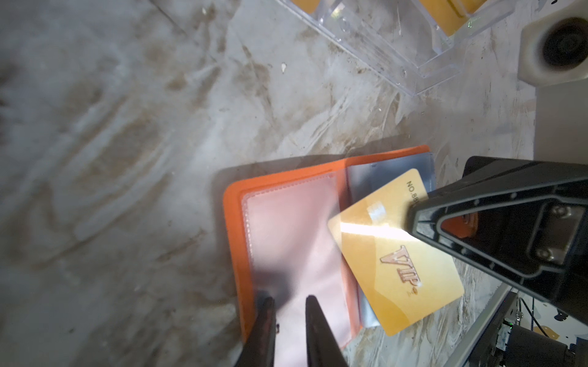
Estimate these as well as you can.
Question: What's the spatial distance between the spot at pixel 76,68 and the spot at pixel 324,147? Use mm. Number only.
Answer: 99

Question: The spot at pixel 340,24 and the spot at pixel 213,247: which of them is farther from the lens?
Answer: spot at pixel 340,24

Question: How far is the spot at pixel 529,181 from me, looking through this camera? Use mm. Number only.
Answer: 100

